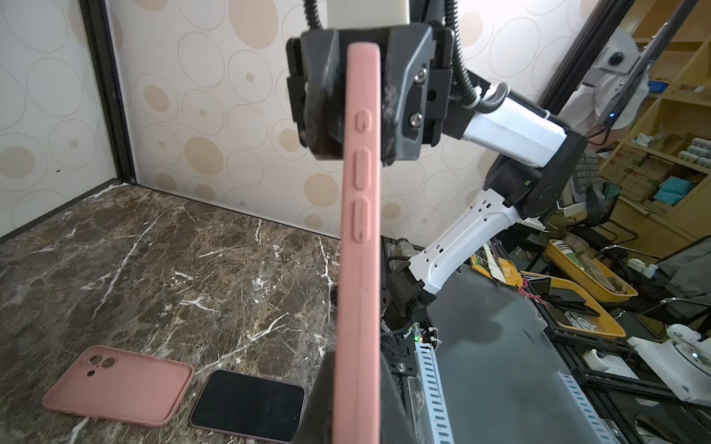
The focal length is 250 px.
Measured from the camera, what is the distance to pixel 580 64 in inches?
21.27

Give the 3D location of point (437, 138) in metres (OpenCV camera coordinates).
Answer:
(0.062, -0.057, 0.182)

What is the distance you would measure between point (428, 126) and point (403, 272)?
0.34 m

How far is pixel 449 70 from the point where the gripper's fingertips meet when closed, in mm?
168

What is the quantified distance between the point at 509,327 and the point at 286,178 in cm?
71.9

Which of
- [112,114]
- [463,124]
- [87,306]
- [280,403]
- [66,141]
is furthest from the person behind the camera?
[112,114]

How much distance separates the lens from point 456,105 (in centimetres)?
24.7

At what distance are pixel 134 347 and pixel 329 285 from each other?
1.150ft

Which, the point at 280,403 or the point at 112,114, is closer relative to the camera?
the point at 280,403

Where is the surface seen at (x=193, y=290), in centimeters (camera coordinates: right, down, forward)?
(-30.8, 12.4, 48.2)

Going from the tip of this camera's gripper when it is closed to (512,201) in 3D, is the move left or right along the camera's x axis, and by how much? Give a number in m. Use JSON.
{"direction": "right", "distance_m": 0.253}

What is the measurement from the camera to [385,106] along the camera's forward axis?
0.10m

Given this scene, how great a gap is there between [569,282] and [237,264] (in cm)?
129.3

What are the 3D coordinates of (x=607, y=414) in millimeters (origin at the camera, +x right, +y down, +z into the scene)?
(558, 394, 542)

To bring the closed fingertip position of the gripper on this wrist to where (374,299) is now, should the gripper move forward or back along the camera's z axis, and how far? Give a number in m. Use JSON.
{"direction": "back", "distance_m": 0.031}

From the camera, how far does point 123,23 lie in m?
0.55

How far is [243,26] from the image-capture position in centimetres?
54.4

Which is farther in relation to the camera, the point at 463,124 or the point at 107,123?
the point at 107,123

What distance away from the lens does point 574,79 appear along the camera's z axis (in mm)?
555

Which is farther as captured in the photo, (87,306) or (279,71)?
(279,71)

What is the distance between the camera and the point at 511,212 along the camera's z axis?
15.68 inches

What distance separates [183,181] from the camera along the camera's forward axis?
0.73 metres

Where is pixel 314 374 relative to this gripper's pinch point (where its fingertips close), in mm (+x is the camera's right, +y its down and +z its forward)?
(-64, 195, 335)

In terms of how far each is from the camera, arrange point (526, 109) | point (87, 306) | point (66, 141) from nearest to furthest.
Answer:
point (526, 109), point (87, 306), point (66, 141)

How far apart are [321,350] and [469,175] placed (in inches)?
22.75

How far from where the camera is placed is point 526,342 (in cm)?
63.5

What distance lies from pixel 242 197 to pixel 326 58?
2.365 ft
